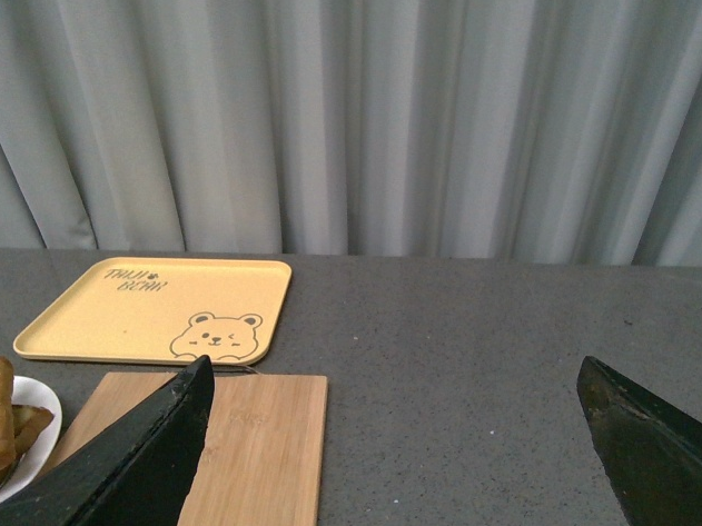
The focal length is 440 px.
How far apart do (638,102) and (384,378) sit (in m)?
0.525

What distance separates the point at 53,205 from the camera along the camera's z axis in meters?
0.699

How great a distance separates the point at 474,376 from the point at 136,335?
1.348ft

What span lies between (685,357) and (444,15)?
20.45 inches

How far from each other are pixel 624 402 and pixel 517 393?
0.417 meters

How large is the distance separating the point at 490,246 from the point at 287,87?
1.294 feet

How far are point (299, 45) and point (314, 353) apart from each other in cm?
40.0

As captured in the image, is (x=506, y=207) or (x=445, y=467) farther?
(x=506, y=207)

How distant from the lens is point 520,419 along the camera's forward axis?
43.6 centimetres

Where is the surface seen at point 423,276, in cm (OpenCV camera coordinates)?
(11.1, 2.1, 68.0)

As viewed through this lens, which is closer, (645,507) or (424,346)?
(645,507)

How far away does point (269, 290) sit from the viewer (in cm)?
63.5

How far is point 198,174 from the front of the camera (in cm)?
68.0

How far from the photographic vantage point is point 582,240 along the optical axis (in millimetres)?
726

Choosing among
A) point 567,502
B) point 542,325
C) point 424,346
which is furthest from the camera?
point 542,325

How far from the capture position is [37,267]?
70.1 cm

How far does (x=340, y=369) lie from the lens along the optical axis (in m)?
0.499

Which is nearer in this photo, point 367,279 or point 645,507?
point 645,507

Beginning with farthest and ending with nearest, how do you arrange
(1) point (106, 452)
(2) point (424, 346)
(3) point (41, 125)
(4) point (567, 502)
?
(3) point (41, 125)
(2) point (424, 346)
(4) point (567, 502)
(1) point (106, 452)

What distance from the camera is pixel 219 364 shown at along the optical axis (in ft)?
1.613

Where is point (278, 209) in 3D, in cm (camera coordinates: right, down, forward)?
(-11.8, -8.7, 72.4)

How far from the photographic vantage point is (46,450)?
0.376 m

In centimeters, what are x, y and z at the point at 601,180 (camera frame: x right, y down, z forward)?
(38.4, -12.6, 67.7)
